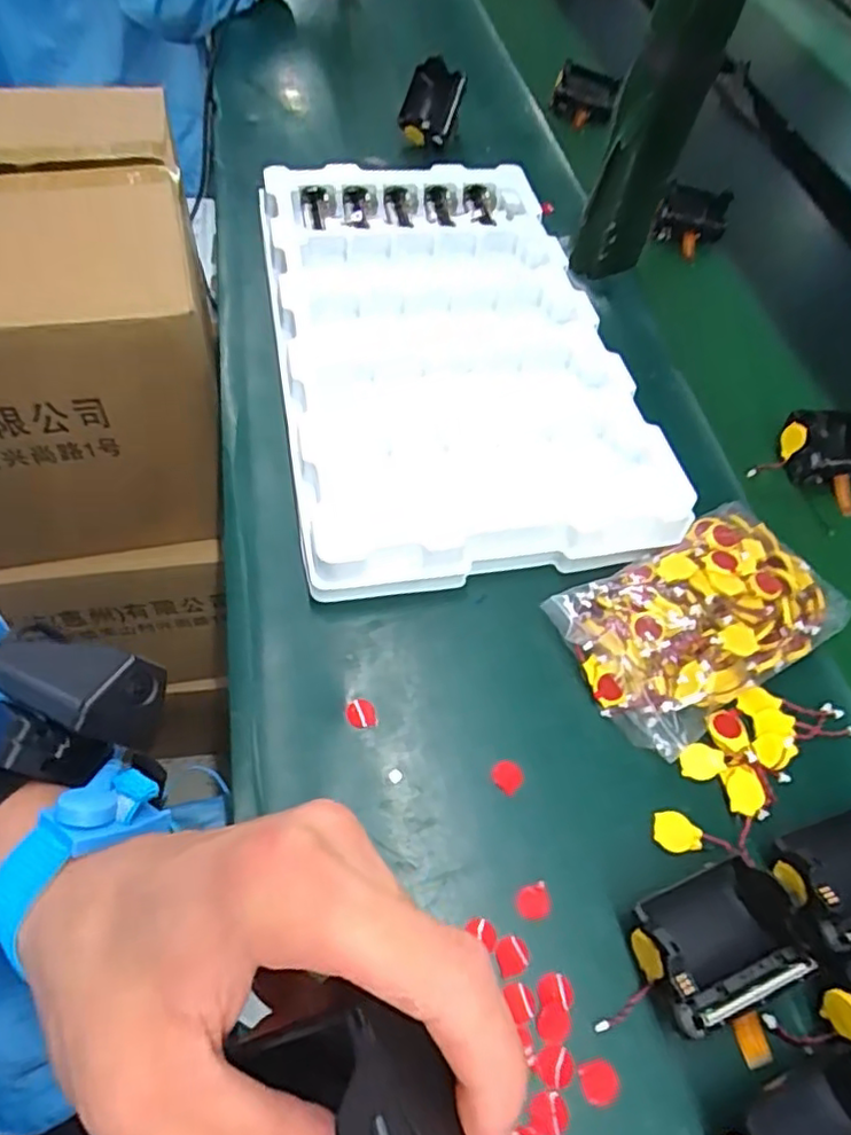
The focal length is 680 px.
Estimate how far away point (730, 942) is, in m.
0.293
